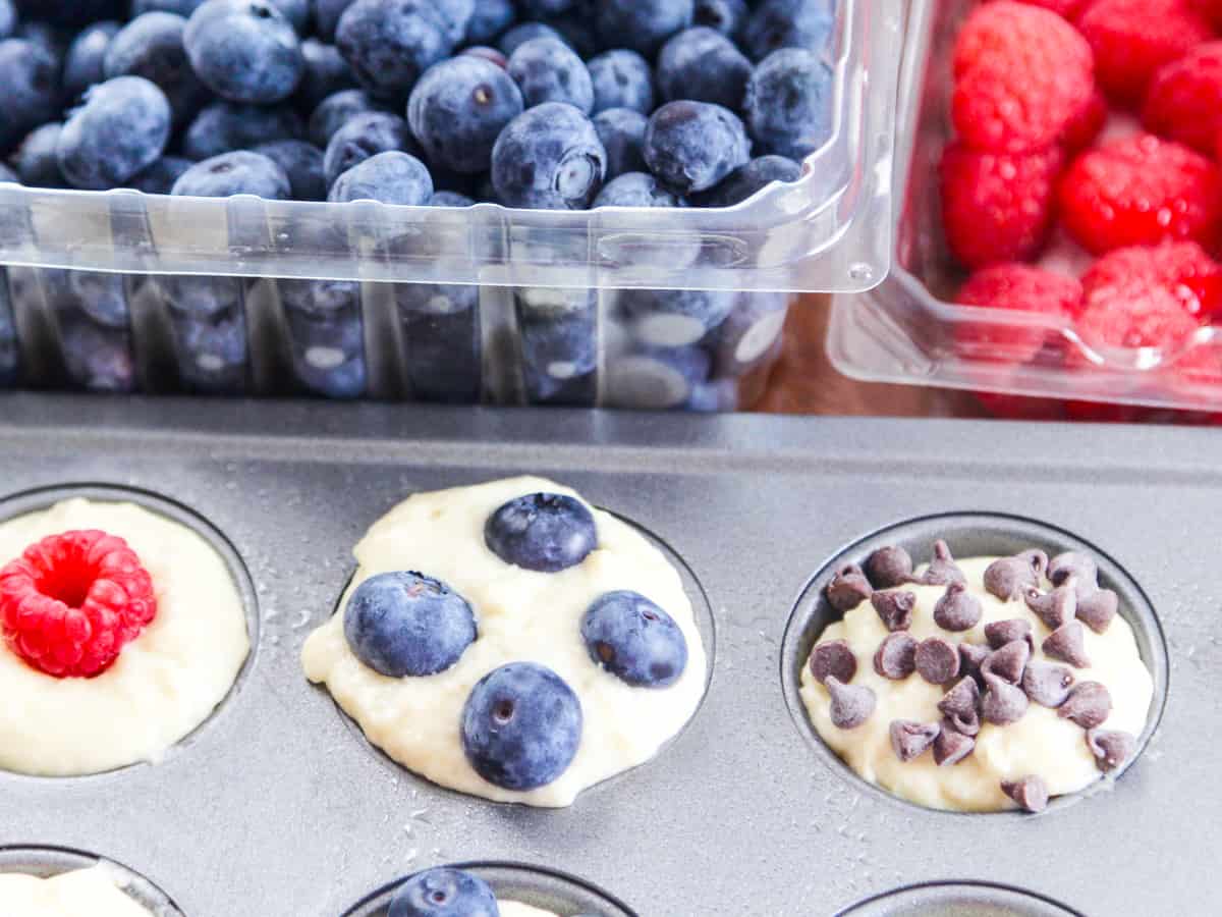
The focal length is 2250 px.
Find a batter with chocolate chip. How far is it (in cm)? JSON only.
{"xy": [978, 679], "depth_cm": 28.1}
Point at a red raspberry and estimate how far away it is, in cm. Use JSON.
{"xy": [997, 203], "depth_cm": 32.2}
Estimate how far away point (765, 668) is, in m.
0.289
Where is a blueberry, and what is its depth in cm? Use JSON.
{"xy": [520, 726], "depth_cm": 26.9}
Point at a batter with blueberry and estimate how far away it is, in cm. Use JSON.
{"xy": [511, 643], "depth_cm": 28.2}
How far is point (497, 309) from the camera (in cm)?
30.5
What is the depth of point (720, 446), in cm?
31.0
